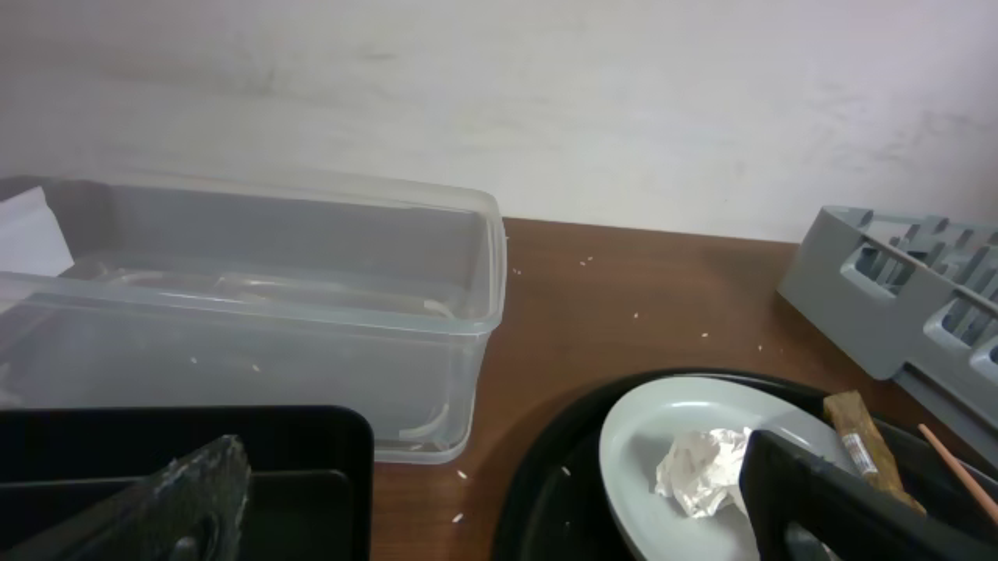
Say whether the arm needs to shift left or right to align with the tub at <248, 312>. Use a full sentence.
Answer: The tub at <248, 312> is positioned to the gripper's left.
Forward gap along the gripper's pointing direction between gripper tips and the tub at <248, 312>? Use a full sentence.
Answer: Along the gripper's pointing direction, the tub at <248, 312> lies ahead of the fingertips by 0.133 m.
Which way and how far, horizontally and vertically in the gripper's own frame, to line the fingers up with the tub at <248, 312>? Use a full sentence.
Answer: To line the gripper up with the tub at <248, 312> in its own frame, it should move 0.116 m left and 0.044 m down.
